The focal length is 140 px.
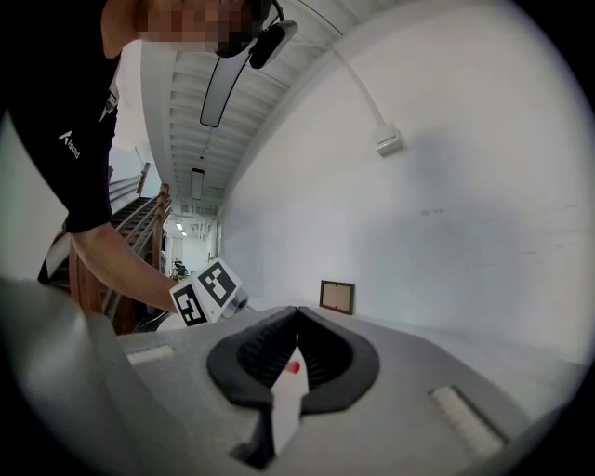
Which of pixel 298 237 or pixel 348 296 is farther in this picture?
pixel 298 237

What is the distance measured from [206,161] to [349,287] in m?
2.86

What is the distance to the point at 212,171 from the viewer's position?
2382 mm

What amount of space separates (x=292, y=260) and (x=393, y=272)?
524 mm

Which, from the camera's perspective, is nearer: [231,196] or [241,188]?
[241,188]

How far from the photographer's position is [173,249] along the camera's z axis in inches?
151.81

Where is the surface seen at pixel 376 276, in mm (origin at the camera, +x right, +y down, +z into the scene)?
(253, 131, 411)

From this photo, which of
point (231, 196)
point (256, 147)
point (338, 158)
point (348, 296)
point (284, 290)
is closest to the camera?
point (348, 296)

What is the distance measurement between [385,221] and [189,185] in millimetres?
3888

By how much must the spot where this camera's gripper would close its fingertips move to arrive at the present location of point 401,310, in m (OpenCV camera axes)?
(0.310, 0.165, 0.222)

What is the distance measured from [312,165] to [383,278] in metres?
0.62

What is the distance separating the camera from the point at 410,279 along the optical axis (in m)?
0.32

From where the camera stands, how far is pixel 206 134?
1.50 meters

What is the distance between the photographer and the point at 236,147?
185.5cm

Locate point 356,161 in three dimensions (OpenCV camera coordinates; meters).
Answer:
(0.230, -0.296, 0.489)

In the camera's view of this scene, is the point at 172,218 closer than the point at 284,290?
No

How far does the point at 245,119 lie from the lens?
1.38 metres

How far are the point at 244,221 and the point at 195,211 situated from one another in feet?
11.69

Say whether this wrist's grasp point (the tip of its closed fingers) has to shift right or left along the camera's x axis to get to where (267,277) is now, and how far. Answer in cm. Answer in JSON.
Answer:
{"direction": "left", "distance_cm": 22.6}

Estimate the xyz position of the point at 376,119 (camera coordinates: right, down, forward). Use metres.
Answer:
(0.307, -0.456, 0.406)

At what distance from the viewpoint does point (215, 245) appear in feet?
12.18

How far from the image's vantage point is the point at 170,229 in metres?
3.82

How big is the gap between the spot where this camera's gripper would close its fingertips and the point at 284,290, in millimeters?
775

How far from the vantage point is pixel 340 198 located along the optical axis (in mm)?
547

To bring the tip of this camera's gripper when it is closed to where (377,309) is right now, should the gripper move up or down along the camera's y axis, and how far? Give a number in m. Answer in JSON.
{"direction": "down", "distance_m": 0.184}

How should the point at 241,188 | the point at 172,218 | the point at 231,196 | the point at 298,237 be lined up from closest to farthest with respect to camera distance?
the point at 298,237
the point at 241,188
the point at 231,196
the point at 172,218

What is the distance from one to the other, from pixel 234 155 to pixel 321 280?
7.916 feet
